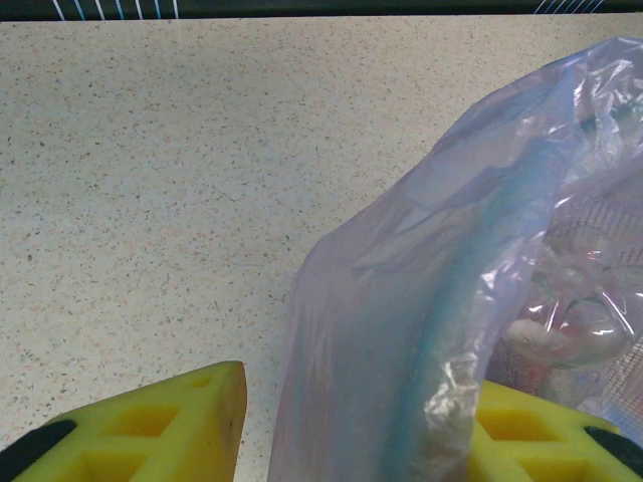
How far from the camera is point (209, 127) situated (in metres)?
0.38

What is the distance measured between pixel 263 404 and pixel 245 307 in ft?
0.26

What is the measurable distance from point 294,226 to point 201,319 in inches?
4.63

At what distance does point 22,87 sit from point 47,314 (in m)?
0.21

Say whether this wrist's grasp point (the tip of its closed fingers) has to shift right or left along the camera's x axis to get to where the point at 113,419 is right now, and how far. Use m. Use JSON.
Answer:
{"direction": "left", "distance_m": 0.036}

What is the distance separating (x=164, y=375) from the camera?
1.001 ft

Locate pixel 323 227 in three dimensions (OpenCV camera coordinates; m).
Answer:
(0.002, -0.012, 0.375)

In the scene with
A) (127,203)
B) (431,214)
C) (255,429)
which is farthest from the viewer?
(127,203)

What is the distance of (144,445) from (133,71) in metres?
0.41

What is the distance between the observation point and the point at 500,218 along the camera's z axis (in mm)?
68

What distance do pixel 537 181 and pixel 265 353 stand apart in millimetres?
290

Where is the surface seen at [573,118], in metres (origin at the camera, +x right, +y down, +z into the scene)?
(0.050, -0.024, 0.077)

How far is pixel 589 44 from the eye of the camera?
0.56 metres

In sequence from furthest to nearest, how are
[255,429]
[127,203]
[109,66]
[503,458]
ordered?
[109,66] > [127,203] > [255,429] > [503,458]

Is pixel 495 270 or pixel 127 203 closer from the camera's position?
pixel 495 270

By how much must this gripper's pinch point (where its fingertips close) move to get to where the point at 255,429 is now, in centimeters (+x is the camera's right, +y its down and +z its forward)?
(-5.3, 11.5, 21.4)

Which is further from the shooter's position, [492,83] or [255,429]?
[492,83]

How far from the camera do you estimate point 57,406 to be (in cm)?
28.3

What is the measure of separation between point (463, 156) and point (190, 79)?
379 mm

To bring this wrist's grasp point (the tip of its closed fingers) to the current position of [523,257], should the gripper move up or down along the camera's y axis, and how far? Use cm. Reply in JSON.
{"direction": "up", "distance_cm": 3.1}

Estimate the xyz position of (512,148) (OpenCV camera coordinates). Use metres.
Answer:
(0.038, -0.018, 0.077)

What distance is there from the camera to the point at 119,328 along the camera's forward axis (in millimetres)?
309

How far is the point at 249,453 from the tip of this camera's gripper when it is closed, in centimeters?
25.1

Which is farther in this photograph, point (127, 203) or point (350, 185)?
point (350, 185)

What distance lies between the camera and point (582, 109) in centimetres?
7.9

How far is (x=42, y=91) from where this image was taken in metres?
0.36

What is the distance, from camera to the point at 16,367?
28.6cm
